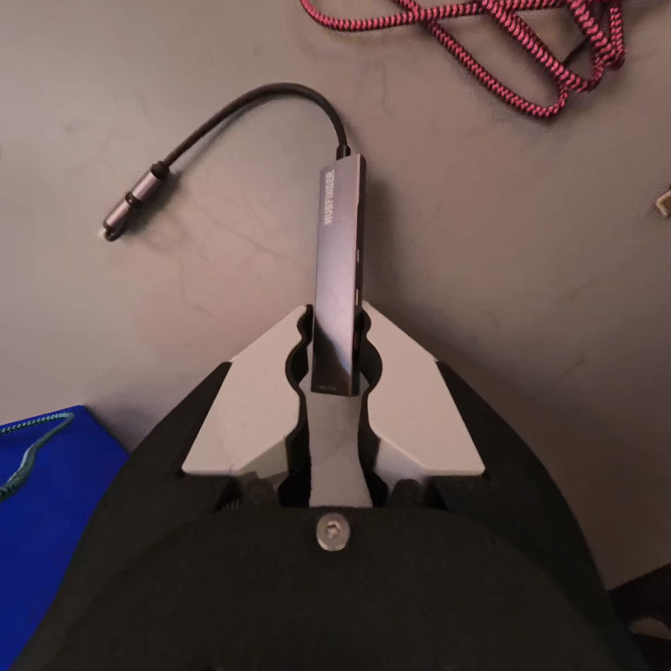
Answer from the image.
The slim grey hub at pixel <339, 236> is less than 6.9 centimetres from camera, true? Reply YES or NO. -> NO
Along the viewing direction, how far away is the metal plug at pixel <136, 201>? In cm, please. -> It's roughly 16.7 centimetres from the lens.
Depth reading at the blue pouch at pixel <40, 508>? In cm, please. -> Somewhere near 15.8 centimetres.
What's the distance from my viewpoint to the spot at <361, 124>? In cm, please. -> Depth: 13.9 centimetres.
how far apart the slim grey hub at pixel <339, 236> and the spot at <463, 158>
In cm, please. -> Roughly 6.9 centimetres.
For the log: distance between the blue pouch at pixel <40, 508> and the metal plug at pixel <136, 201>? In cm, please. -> About 18.3 centimetres, straight-line.
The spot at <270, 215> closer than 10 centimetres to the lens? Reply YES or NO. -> NO
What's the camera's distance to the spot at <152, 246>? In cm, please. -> Around 18.3 centimetres.
